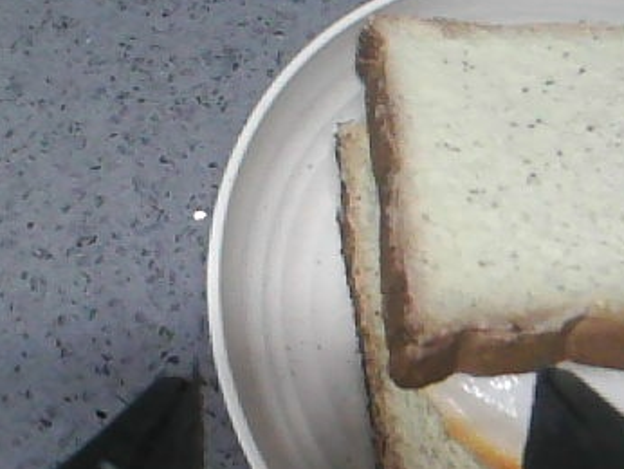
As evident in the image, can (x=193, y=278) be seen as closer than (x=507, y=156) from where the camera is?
No

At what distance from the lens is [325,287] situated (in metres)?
0.240

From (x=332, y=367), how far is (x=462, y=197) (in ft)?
0.196

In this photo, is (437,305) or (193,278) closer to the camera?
(437,305)

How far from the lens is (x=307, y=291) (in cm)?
23.8

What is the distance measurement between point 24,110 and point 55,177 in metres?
0.023

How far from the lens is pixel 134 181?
24.9 cm

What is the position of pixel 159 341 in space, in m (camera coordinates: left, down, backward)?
(0.039, 0.028, -0.232)

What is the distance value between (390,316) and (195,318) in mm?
66

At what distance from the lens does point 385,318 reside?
193 mm

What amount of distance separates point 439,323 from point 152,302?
8.8 centimetres

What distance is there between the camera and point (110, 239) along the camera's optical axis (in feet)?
0.794

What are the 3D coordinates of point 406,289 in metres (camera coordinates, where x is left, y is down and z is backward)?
(-0.020, 0.012, -0.185)

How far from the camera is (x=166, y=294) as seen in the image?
23.7 centimetres

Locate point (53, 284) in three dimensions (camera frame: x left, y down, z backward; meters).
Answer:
(0.067, 0.013, -0.236)

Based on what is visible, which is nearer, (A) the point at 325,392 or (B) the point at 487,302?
(B) the point at 487,302

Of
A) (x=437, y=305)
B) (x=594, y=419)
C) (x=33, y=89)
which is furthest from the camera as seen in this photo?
(x=33, y=89)

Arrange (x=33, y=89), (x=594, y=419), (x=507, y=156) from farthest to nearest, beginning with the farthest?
1. (x=33, y=89)
2. (x=507, y=156)
3. (x=594, y=419)

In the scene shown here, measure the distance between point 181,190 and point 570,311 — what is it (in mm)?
116

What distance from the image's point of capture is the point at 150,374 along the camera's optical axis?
22.9cm

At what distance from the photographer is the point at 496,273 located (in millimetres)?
189

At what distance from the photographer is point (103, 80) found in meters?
0.261
